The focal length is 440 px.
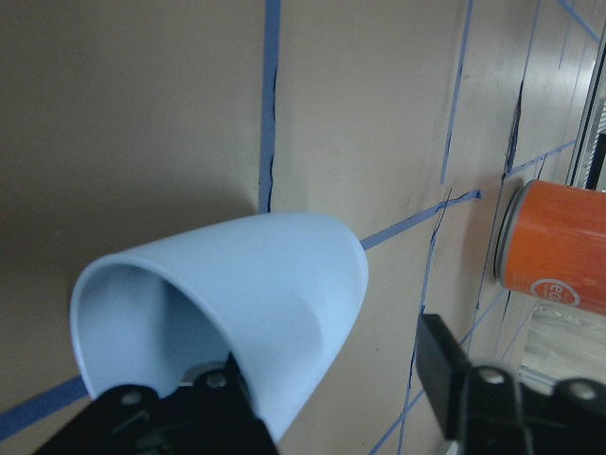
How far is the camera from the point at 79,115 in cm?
13.7

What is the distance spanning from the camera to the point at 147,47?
0.487 feet

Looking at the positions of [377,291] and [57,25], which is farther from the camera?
[377,291]

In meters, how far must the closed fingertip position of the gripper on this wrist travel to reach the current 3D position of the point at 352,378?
0.216

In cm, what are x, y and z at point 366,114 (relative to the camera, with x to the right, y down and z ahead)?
(3.5, -6.9, 27.3)

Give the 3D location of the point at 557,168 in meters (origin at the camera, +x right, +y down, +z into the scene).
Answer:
(0.543, -0.126, 0.973)

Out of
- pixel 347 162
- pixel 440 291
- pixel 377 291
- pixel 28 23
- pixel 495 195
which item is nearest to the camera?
pixel 28 23

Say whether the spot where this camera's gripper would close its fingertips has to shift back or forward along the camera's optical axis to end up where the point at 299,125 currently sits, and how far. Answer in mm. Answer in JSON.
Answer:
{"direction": "forward", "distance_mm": 65}

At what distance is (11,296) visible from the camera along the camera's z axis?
0.134m

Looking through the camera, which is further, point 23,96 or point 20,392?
point 20,392

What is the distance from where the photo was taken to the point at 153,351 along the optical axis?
0.568 ft

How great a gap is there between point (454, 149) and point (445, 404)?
1.096 feet

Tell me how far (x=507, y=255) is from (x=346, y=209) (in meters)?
0.467

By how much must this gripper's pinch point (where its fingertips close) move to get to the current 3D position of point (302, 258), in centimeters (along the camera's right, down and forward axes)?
(-1.4, -2.7, 0.1)

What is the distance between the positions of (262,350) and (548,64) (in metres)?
0.691

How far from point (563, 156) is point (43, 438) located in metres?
1.139

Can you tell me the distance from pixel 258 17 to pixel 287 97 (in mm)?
38

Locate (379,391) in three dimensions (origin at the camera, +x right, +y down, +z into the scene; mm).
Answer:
(64, 156, 415)

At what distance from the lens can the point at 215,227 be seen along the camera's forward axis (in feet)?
0.516

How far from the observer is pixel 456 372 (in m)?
0.117

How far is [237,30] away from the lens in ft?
0.581

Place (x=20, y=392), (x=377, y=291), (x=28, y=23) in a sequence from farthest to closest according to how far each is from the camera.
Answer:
(x=377, y=291)
(x=20, y=392)
(x=28, y=23)

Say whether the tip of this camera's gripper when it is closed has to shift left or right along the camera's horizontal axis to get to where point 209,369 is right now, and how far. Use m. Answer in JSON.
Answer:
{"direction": "left", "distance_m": 0.039}

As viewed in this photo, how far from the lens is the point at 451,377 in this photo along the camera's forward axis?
0.386 feet

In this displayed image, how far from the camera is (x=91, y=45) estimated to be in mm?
134

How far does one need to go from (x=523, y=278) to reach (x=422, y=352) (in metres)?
0.590
